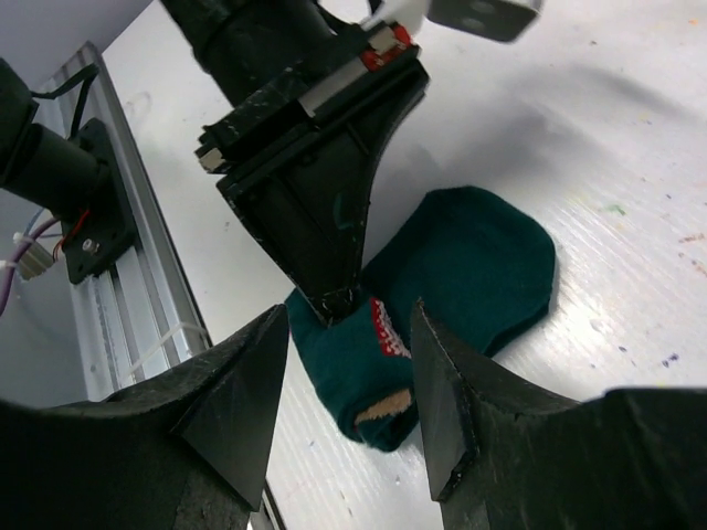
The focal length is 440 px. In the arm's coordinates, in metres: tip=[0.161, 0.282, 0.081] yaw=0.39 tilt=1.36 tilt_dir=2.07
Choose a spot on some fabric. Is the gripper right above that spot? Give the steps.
Fabric: pixel (467, 254)
Spot straight below the gripper: (397, 347)
Offset right in the image ≈ 0.028 m
Offset up in the image ≈ 0.050 m
Image right, in the arm's axes = (cos(yaw), sin(yaw)) = (cos(0.39), sin(0.39)) = (0.925, 0.380)
Image up, in the arm's axes = (-sin(yaw), cos(yaw)) = (-0.380, 0.925)
Move = offset right × image right + offset up × image up = 0.028 × (0.925, 0.380) + 0.050 × (-0.380, 0.925) = (0.007, 0.057) m
Goal = tip + move = (0.161, 0.282) + (0.007, 0.057) = (0.168, 0.339) m
Length of the move = √(0.007² + 0.057²) = 0.057 m
Lined up (within 0.02 m)? 0.057 ≥ 0.02, so no
